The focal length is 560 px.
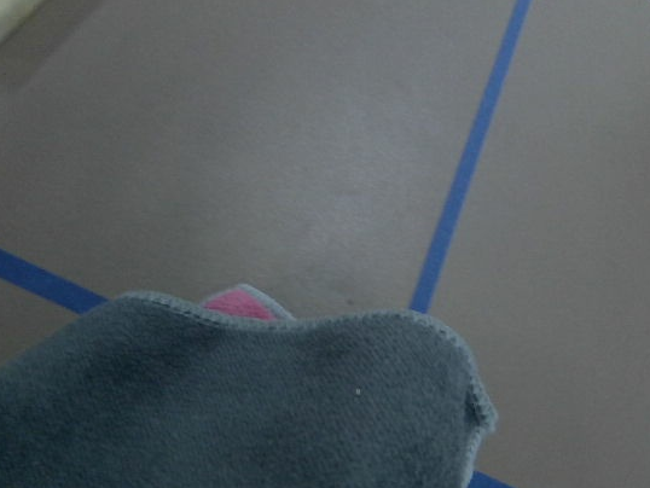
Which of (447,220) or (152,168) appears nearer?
(152,168)

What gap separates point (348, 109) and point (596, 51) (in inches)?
8.28

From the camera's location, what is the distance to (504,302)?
0.291 meters

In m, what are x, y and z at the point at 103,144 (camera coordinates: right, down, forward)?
(-0.097, -0.044, 0.247)

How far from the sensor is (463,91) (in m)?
0.333

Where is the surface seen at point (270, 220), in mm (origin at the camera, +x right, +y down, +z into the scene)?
(-26, -11, 262)

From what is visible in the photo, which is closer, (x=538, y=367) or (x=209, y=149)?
(x=209, y=149)

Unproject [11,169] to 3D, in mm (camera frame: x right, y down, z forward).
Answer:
(-128, -30, 230)

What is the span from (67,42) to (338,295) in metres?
0.170

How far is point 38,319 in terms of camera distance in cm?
21.5

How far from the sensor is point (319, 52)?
1.003 ft

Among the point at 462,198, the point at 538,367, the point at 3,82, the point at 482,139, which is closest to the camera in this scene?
the point at 3,82

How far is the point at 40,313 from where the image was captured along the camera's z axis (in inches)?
8.51

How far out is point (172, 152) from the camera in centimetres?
25.6

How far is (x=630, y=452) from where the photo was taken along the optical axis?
0.286 m

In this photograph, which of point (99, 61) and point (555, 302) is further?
point (555, 302)

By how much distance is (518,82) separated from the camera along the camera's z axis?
352 mm

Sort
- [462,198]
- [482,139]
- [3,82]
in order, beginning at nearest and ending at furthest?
1. [3,82]
2. [462,198]
3. [482,139]

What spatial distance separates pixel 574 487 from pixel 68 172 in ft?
0.903

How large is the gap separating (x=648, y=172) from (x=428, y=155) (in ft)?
0.549

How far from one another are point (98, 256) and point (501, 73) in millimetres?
262

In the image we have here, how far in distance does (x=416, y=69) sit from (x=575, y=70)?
0.128 meters

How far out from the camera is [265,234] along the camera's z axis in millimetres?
258
